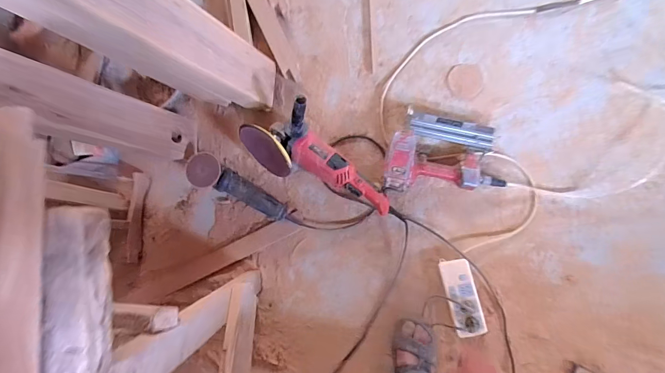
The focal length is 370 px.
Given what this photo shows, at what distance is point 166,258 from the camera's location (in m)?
1.097

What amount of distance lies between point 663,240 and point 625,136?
28.5 cm

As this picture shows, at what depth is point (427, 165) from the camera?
3.275ft

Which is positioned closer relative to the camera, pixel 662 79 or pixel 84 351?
pixel 84 351

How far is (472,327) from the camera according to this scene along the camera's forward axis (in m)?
0.939

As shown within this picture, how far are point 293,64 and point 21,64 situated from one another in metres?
0.622

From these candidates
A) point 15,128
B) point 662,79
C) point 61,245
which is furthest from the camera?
point 662,79

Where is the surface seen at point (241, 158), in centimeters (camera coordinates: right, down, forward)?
(-27.2, -8.4, 110.5)

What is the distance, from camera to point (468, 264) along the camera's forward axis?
987 millimetres

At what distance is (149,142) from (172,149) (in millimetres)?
63

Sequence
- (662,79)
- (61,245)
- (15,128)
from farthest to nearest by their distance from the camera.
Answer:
1. (662,79)
2. (61,245)
3. (15,128)

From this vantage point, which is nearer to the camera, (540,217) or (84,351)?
(84,351)

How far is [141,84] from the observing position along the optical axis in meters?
1.201

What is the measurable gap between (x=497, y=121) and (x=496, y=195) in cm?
21.0

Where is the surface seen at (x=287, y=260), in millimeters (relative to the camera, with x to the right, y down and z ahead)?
(-130, 214, 1065)

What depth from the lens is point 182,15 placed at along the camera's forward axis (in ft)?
2.432

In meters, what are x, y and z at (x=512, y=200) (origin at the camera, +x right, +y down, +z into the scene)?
(0.486, 0.037, 1.009)

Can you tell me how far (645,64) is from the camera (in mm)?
1002

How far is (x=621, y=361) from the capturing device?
0.956 meters

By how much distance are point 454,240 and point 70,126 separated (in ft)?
3.120

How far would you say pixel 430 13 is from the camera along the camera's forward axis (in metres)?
1.073

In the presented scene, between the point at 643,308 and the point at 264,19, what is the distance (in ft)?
4.243

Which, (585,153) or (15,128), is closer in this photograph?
(15,128)
